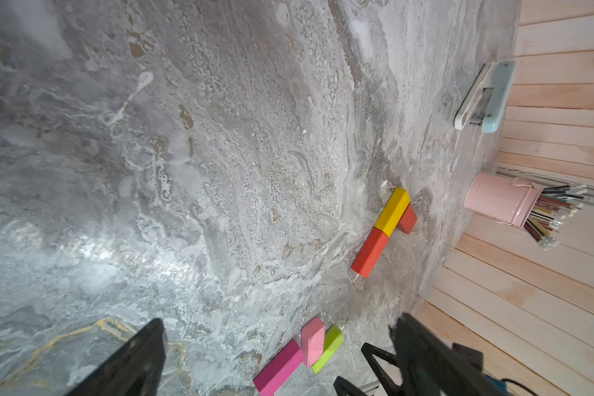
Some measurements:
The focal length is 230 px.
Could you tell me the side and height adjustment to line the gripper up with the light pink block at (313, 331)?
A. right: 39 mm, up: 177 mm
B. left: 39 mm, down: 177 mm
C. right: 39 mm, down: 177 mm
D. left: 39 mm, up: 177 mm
C.
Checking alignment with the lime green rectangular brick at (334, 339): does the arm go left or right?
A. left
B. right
B.
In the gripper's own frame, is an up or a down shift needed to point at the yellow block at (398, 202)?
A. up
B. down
B.
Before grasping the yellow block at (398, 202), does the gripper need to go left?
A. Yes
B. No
B.
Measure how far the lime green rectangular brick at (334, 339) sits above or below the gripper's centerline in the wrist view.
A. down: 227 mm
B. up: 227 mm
A.
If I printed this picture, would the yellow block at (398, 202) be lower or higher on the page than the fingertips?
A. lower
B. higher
B.
